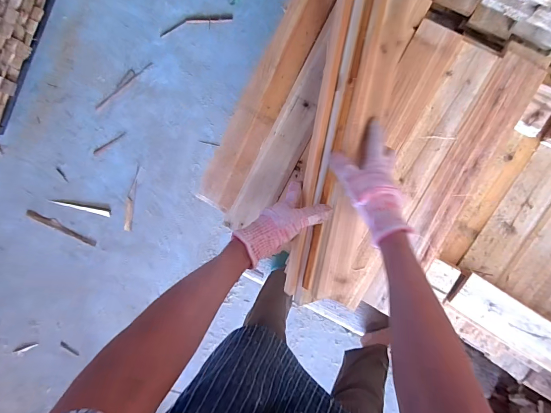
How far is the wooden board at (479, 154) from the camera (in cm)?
51.5
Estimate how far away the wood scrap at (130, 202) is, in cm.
170.0
